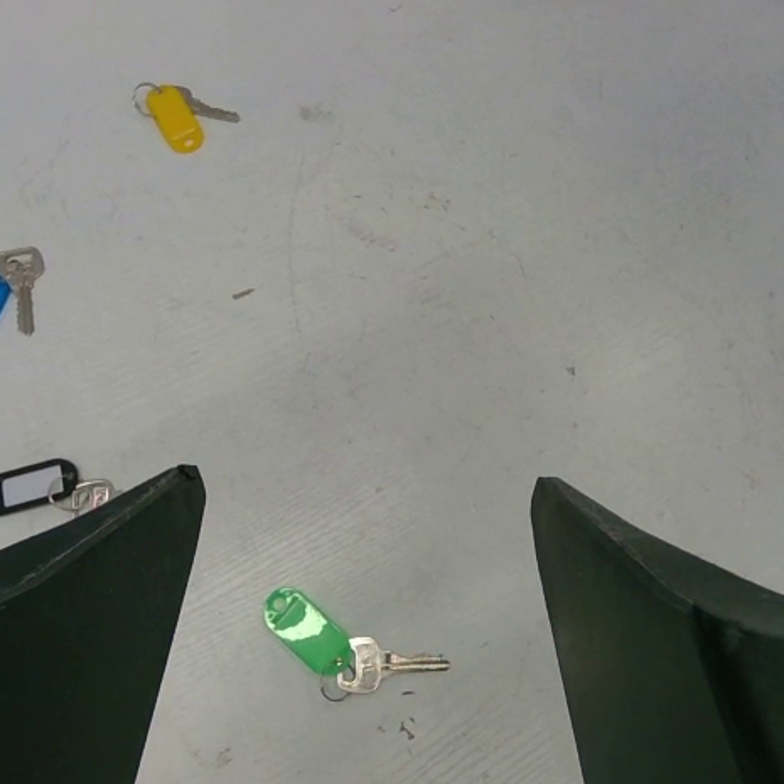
> Tell me whether the jaws would still fall short of the tiny silver key at (21,268) once pushed 46cm along their axis. Answer in JSON.
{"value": false}
> remaining TCP advance to the small silver key at (373,665) in centimetres? Answer in JSON.
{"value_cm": 2.3}
> Do you need to move left to be aligned with the tiny silver key at (21,268)? Answer in JSON.
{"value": true}
